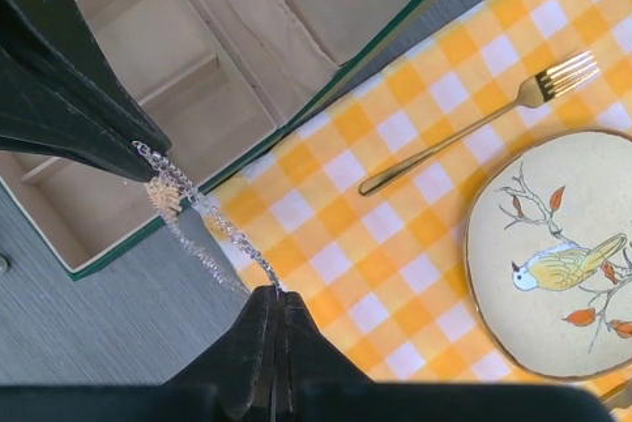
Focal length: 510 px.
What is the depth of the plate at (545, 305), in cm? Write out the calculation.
Actual size ≈ 19.2 cm
Opposite edges: (539, 144), (627, 365)
Size in pixels = √((627 − 539)² + (365 − 144)²) = 238 px
Distance = focal length × actual size / size in pixels = 510 × 19.2 / 238 = 41.1 cm
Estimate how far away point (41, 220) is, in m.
0.332
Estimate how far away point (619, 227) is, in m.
0.418
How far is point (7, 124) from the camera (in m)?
0.111
